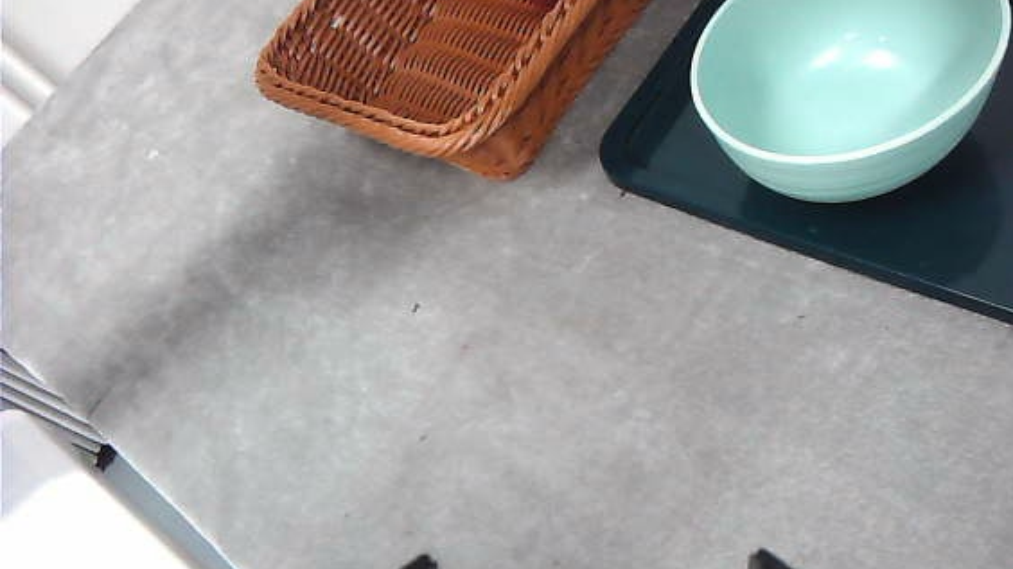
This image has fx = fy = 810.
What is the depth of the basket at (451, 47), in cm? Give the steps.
Actual size ≈ 19.3 cm
Opposite edges: (255, 68), (595, 68)
Apparent size = 595 - 255 = 340 px
Depth = focal length * actual size / apparent size = 810 * 19.3 / 340 = 46.0 cm
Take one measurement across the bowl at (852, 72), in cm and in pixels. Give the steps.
Actual size ≈ 11.4 cm
Opposite edges: (690, 79), (994, 79)
Apparent size = 994 - 690 = 304 px
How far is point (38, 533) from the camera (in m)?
0.451
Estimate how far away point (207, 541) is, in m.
0.405
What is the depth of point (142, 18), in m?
0.690
